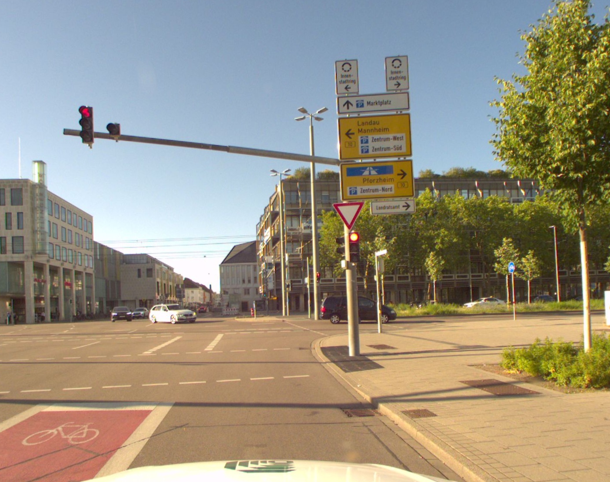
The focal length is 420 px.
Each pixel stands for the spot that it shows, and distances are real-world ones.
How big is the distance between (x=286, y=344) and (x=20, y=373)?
8.25 meters

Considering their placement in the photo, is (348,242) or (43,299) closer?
(348,242)

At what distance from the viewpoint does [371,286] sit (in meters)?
69.4

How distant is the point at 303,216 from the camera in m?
68.9

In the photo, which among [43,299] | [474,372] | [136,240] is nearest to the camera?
[474,372]

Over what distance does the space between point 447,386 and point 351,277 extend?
6107 centimetres

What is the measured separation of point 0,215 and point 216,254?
42.1 meters

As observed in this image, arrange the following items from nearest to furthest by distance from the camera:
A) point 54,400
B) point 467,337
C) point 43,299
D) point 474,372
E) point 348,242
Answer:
point 54,400, point 474,372, point 467,337, point 348,242, point 43,299

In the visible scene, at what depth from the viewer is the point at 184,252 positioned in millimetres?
33135

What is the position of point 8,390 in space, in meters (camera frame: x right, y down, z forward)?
(-5.39, 2.63, 6.77)

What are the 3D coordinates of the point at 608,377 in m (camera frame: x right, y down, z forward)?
(4.52, 2.06, 6.74)

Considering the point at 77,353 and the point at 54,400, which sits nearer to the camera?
the point at 54,400

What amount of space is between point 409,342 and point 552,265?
59.8 meters

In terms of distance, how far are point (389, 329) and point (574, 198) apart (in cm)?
1338

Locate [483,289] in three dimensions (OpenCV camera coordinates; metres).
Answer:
(28.87, 8.18, 73.10)

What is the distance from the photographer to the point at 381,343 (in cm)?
1406

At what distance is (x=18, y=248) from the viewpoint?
57.3m

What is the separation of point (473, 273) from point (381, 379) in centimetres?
6916

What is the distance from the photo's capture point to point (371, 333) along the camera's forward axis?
714 inches

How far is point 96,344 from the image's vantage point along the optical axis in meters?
15.3

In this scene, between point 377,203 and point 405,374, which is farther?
point 377,203

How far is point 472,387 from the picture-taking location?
6.76 meters

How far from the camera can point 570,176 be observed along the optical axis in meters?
8.07
